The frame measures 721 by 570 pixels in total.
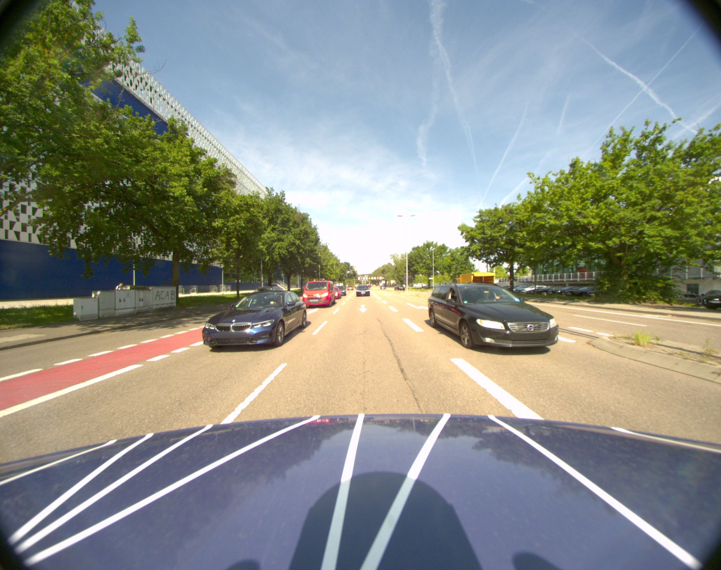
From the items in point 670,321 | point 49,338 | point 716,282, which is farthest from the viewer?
point 716,282

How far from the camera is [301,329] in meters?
9.27

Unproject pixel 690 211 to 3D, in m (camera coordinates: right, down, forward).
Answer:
(17.92, -4.16, 13.82)

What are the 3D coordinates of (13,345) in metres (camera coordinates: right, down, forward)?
(-10.93, 1.81, 7.95)

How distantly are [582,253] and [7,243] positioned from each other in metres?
46.3

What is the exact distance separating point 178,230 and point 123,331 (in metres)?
6.83

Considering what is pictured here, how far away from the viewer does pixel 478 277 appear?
87.0 feet

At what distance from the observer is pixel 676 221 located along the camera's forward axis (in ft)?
48.9

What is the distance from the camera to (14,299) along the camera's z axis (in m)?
20.4

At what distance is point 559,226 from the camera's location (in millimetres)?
18664

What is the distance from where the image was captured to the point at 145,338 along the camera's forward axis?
357 inches

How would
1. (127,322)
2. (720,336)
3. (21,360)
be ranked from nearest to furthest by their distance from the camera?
(21,360), (720,336), (127,322)

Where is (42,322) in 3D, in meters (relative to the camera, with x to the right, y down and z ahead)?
(-14.34, 1.53, 11.36)

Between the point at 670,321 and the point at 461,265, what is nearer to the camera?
the point at 670,321

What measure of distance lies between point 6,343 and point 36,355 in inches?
103

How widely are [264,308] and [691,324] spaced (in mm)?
16890

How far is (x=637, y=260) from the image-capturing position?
1937 centimetres

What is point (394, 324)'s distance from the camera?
33.6 ft

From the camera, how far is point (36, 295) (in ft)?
71.4

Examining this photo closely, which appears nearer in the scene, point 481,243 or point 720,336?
point 720,336

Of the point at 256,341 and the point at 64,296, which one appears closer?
the point at 256,341

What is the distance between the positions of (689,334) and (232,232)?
22858 mm

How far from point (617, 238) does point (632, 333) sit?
437 inches
